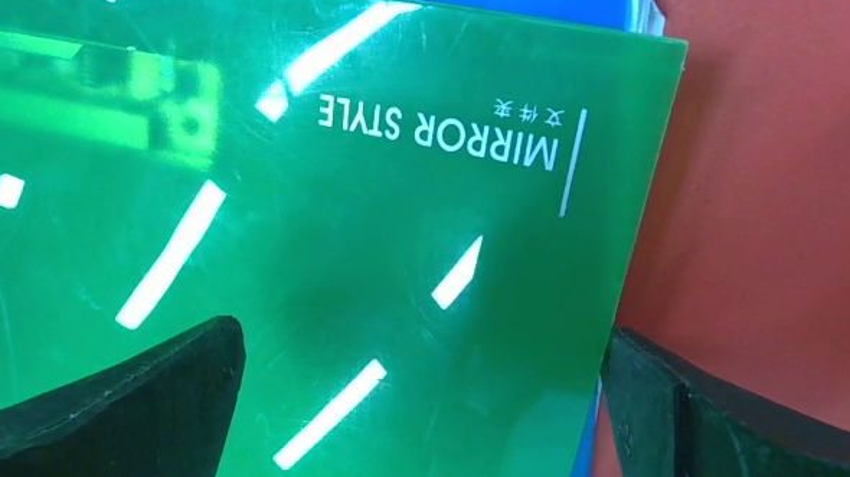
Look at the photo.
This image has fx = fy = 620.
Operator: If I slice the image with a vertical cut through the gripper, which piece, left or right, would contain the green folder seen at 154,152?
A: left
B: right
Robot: A
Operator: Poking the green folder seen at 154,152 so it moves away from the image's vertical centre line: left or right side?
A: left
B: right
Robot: B
